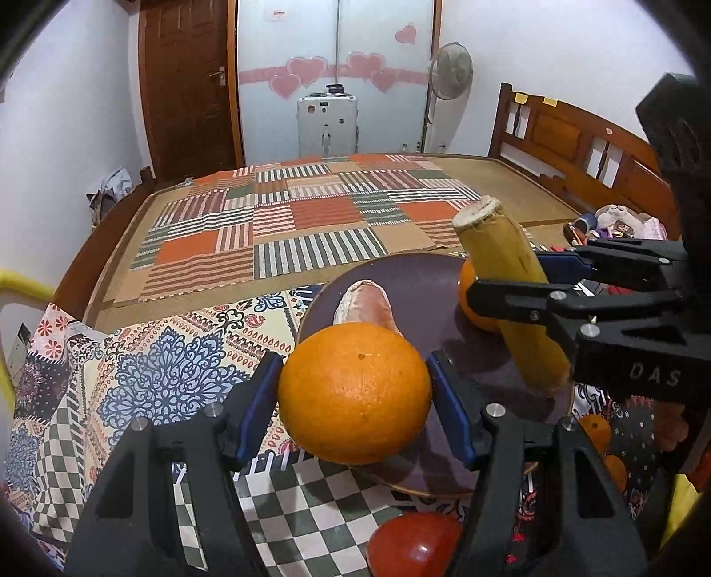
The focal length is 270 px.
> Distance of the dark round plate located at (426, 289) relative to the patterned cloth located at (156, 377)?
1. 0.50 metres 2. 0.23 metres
2. 0.23 metres
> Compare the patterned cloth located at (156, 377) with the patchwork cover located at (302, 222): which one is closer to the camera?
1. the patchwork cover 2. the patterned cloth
2. the patterned cloth
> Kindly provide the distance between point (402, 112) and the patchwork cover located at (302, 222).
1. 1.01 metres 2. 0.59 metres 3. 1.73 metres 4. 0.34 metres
3. 1.73 metres
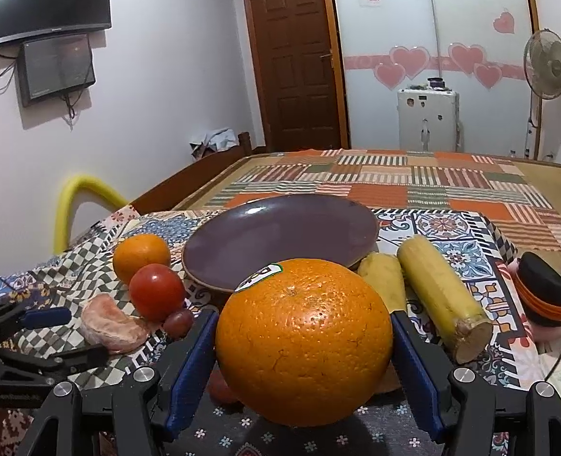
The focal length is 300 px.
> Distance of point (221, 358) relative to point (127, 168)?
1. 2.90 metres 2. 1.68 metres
2. 1.68 metres
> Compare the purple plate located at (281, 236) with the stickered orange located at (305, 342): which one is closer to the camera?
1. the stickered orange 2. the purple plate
1. the stickered orange
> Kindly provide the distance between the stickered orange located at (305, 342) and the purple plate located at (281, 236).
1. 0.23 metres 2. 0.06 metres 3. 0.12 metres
1. 0.23 metres
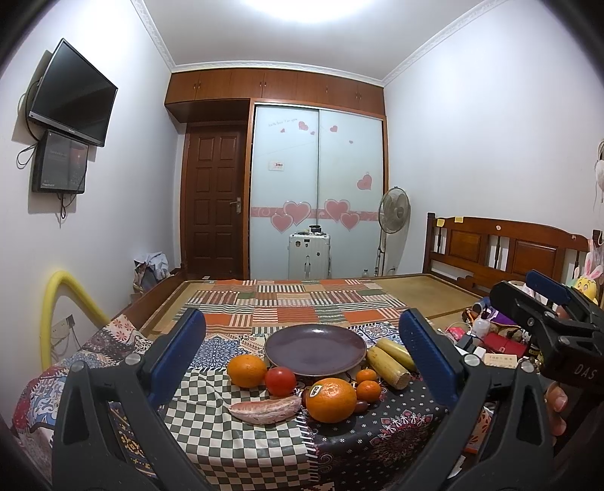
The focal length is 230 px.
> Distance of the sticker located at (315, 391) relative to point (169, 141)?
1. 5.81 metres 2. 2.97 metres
2. 2.97 metres
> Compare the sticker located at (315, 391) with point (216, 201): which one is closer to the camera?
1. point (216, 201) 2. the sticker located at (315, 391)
2. the sticker located at (315, 391)
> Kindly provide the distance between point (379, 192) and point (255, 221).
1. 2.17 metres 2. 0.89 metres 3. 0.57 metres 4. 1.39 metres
4. 1.39 metres
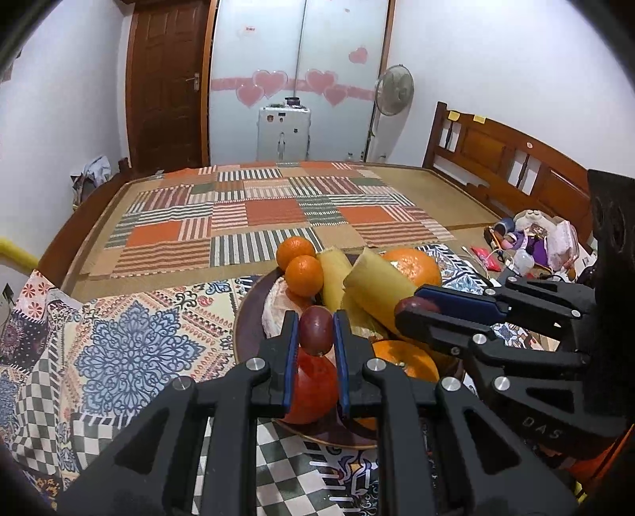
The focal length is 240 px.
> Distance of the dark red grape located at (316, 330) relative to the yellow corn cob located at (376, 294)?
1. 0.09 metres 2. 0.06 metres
2. 0.06 metres
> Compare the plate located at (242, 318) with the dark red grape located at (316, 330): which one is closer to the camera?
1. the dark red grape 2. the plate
1. the dark red grape
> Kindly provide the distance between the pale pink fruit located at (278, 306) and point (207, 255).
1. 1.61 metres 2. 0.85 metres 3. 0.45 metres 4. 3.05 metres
3. 0.45 metres
